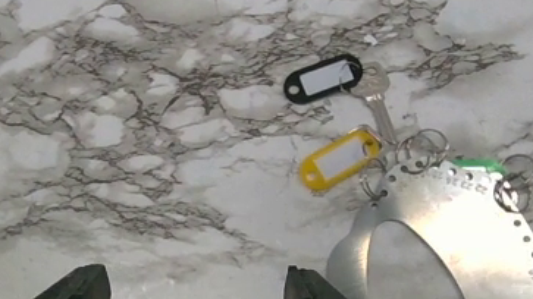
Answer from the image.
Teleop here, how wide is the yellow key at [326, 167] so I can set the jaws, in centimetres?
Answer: About 2.2 centimetres.
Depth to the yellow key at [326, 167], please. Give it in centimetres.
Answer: Approximately 33.5 centimetres.
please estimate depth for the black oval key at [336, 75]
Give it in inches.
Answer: Maybe 13.6 inches.
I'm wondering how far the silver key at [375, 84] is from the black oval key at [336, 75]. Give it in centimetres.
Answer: It's about 2.4 centimetres.
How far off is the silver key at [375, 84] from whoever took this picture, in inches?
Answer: 13.6 inches.
